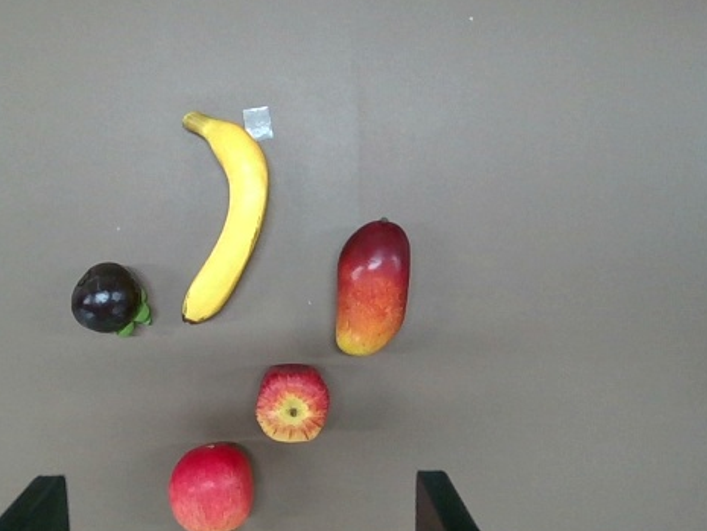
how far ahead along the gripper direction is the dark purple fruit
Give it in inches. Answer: around 13.5 inches
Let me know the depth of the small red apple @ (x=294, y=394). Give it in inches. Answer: around 19.7 inches
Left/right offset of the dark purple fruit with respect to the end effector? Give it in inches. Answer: 5.6 inches left
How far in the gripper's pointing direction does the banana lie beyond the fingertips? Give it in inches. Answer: around 14.1 inches
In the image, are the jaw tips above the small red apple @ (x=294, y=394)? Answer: no
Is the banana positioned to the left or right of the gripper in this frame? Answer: left
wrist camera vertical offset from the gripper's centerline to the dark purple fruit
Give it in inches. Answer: 0.2 inches up
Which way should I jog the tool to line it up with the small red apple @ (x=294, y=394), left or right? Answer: right
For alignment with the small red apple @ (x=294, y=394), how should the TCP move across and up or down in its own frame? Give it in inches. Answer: 0.8 inches right / 3.1 inches down
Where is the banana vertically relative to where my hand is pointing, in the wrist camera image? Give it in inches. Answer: 5.0 inches up
